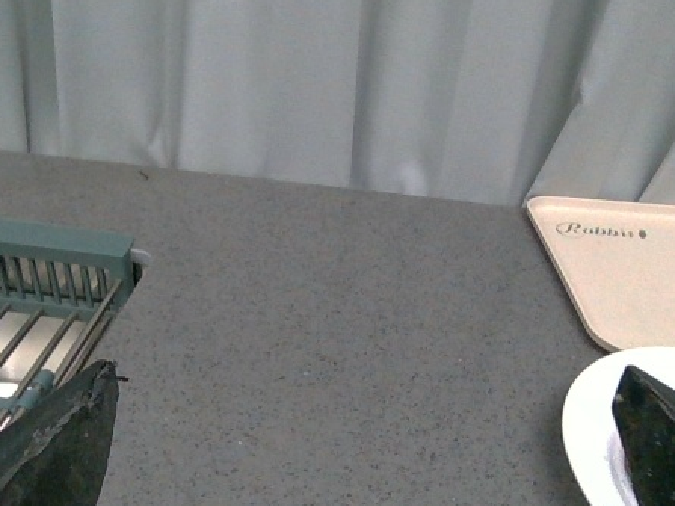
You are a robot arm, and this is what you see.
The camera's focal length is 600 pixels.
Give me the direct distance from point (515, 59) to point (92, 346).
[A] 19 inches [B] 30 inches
[A] 19 inches
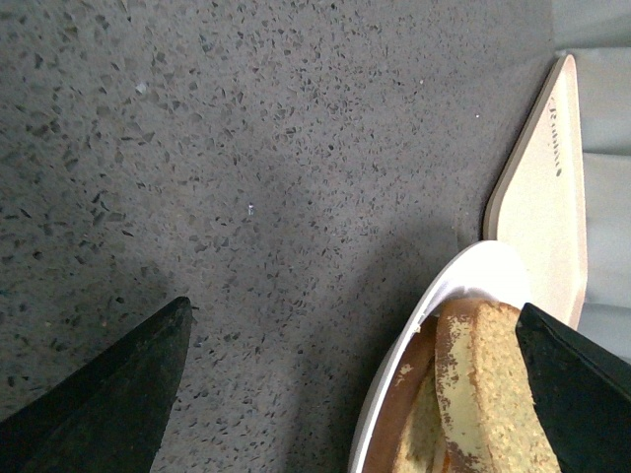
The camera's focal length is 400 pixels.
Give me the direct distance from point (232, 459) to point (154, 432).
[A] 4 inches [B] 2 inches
[B] 2 inches
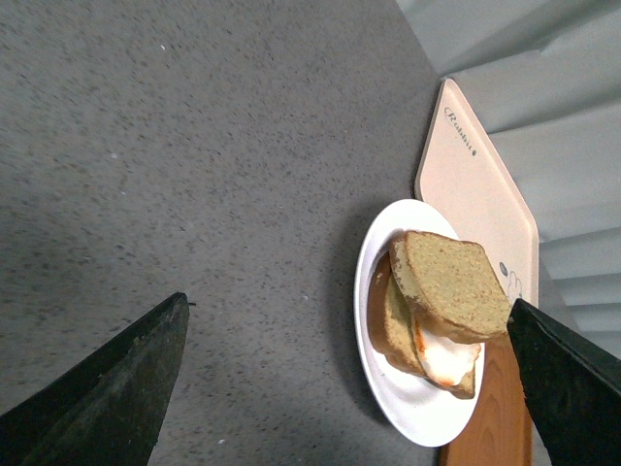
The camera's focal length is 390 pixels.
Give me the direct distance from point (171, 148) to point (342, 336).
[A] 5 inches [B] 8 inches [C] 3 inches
[B] 8 inches
